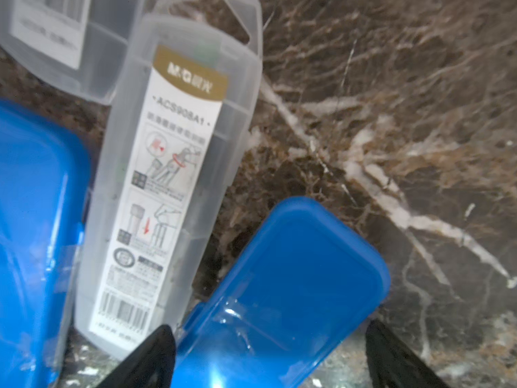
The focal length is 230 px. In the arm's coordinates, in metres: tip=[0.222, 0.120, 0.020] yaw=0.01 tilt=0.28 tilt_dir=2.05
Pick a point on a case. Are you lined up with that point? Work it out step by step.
Case: at (22, 161)
Going straight down, the gripper lands at: (270, 335)
Error right in the picture ≈ -0.094 m
Error up in the picture ≈ 0.065 m
Picture right, in the arm's axes = (cos(yaw), sin(yaw)) = (cos(0.01), sin(0.01)) = (1.000, 0.010)
Picture up, in the arm's axes = (-sin(yaw), cos(yaw)) = (-0.010, 1.000)
Move = error right × picture right + error up × picture up = -0.094 × (1.000, 0.010) + 0.065 × (-0.010, 1.000) = (-0.095, 0.064) m
New position = tip + move = (0.222, 0.120) + (-0.095, 0.064) = (0.127, 0.184) m
Length of the move = √((-0.095)² + 0.064²) = 0.115 m
Lined up (within 0.02 m)? 0.115 ≥ 0.02, so no
